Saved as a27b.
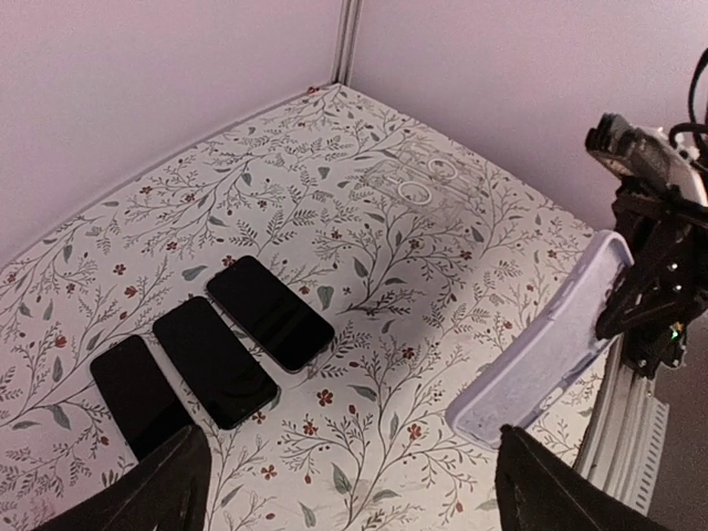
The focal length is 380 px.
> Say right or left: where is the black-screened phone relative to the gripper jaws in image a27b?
left
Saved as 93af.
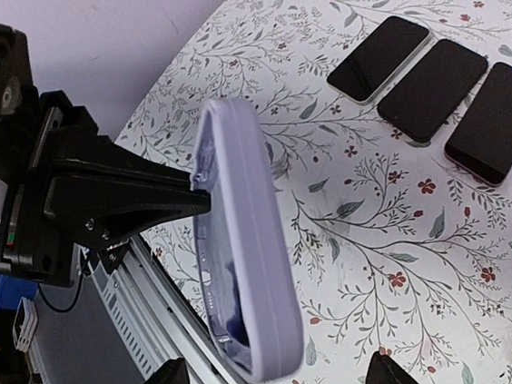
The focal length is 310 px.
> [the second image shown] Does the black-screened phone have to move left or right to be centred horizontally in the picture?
left
